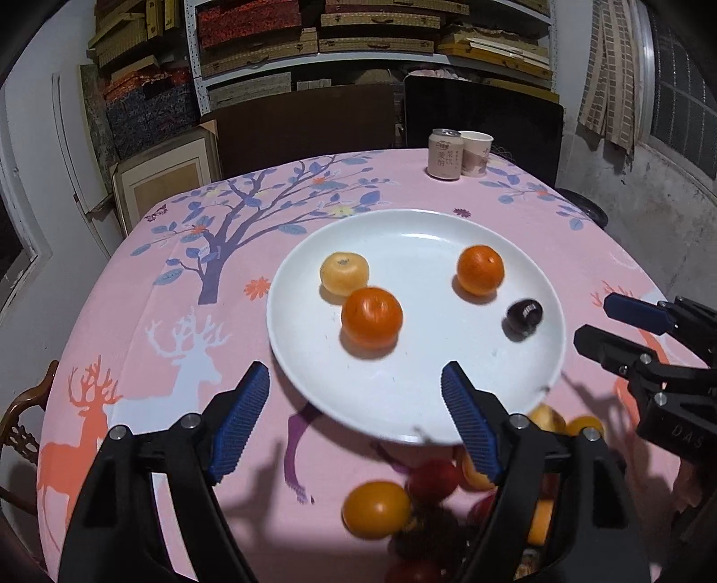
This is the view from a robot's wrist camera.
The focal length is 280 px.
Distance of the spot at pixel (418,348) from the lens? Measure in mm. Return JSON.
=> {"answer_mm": 210}
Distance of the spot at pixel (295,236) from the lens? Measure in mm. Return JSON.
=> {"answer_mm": 337}
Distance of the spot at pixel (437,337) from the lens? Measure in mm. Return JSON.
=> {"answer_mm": 216}
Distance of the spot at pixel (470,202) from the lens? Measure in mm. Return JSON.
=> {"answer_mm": 393}
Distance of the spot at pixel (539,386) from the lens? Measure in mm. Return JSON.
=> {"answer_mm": 150}
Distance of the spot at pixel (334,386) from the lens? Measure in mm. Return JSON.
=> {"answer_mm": 181}
